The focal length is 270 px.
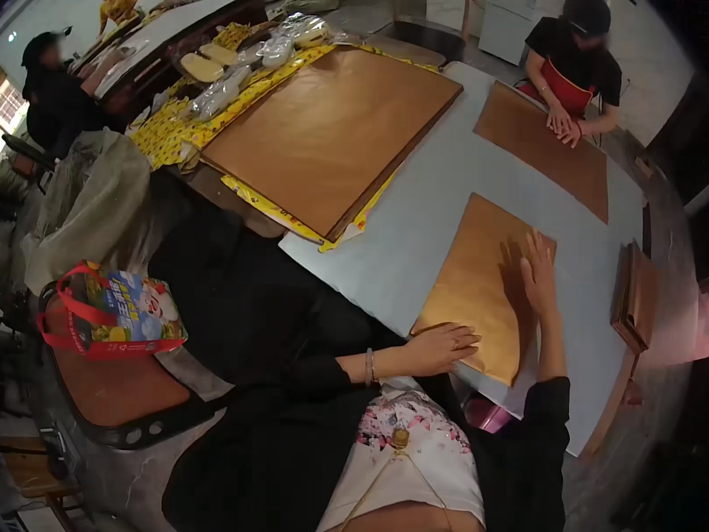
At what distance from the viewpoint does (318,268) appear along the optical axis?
545 millimetres

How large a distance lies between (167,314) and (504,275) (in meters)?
0.767

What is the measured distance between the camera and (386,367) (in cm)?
41.4

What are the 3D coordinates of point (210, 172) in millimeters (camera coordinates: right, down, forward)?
(-389, -260, 640)

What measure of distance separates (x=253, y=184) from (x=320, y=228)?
220 millimetres

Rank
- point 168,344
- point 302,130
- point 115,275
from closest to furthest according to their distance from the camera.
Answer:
point 115,275, point 168,344, point 302,130

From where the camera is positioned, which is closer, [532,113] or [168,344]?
[168,344]

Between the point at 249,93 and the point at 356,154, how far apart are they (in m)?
0.445

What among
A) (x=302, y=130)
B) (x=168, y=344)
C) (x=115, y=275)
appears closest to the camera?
(x=115, y=275)

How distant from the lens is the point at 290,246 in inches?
21.95

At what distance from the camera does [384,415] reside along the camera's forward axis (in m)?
0.267

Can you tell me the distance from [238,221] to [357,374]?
17.16 inches

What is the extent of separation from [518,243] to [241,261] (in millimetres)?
650

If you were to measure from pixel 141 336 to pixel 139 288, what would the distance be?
0.405 feet

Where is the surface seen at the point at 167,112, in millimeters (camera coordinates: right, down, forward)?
(-756, -653, 793)

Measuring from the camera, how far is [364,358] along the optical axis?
0.413 m

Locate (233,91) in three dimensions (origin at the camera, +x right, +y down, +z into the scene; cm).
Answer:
(-36.9, -55.9, 67.0)

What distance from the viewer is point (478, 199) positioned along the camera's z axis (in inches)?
22.43

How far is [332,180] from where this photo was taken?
0.586 m

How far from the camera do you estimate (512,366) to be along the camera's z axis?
0.457 meters

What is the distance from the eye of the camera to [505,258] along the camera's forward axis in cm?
52.7

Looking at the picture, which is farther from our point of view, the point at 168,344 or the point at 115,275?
the point at 168,344
